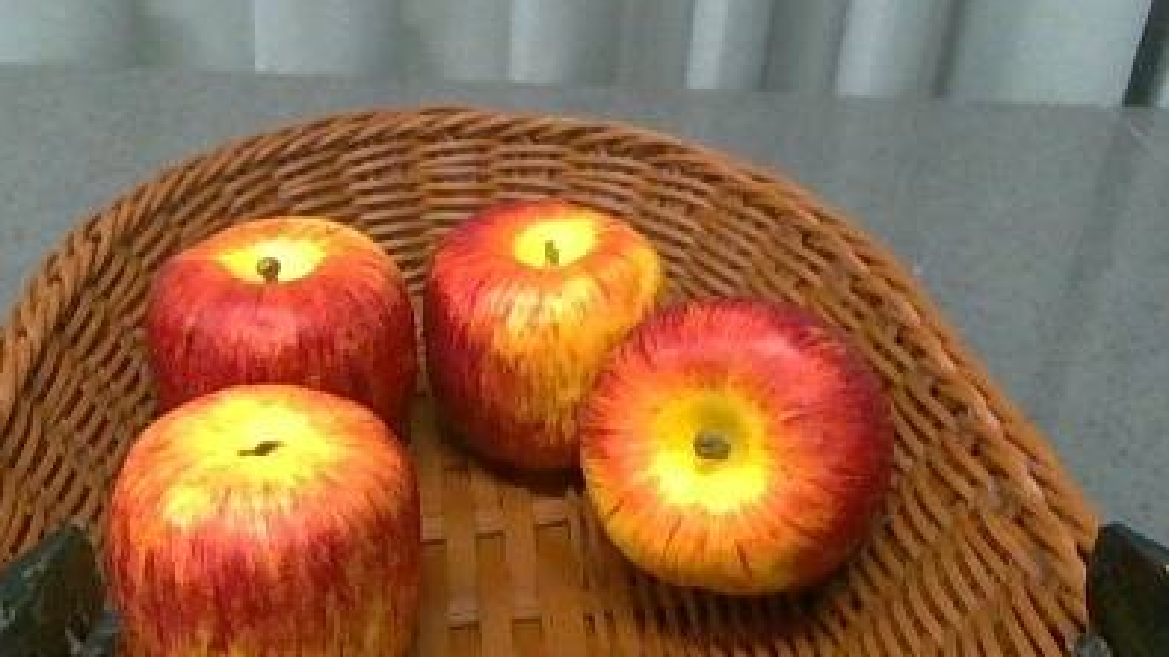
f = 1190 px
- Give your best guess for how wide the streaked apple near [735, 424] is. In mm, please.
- Close to 69 millimetres.
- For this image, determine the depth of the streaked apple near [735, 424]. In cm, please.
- About 26.0 centimetres.
